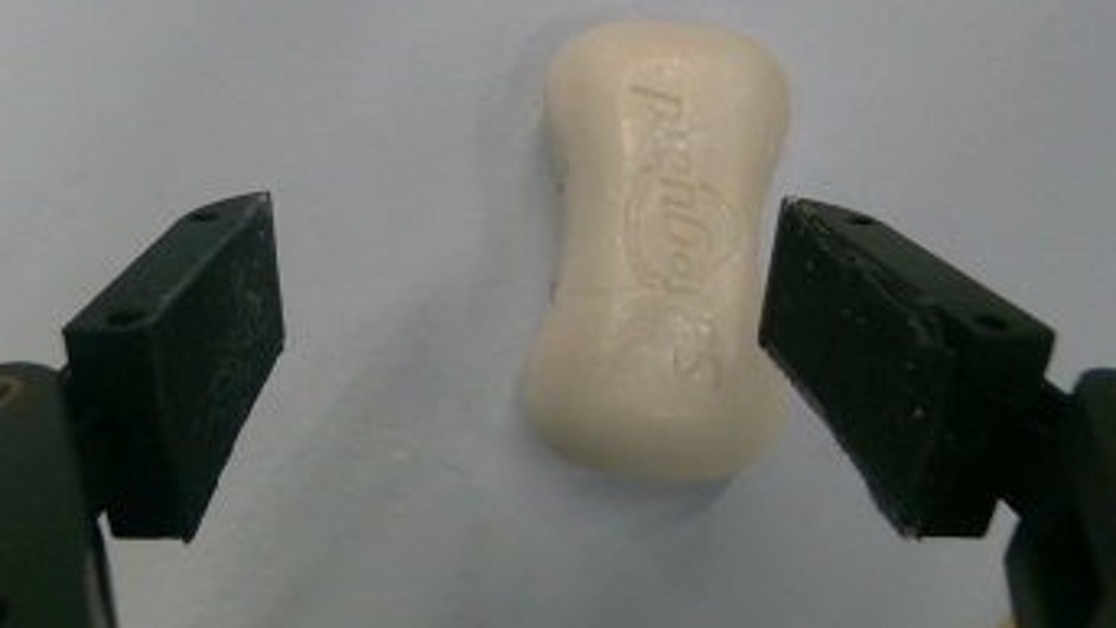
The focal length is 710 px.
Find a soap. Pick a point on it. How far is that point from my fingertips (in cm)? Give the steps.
Where the fingertips would meet: at (509, 226), depth ≈ 10.8 cm
Soap: at (652, 392), depth ≈ 13.0 cm
Ahead = object depth − fingertip depth = 13.0 − 10.8 = 2.2 cm
Right of the fingertips ≈ 2.7 cm
Down from the fingertips ≈ 2.9 cm
Total distance = √(ahead² + right² + down²) = √(2.2² + 2.7² + 2.9²) = 4.5 cm
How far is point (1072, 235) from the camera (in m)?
0.165
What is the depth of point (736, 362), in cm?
13.0
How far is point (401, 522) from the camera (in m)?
0.157
